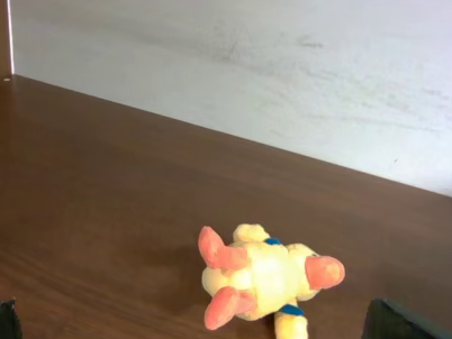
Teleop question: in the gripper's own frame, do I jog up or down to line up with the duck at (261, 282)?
Down

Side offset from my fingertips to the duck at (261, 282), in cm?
5.2 centimetres to the right

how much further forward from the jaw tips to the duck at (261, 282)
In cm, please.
Roughly 15.3 centimetres

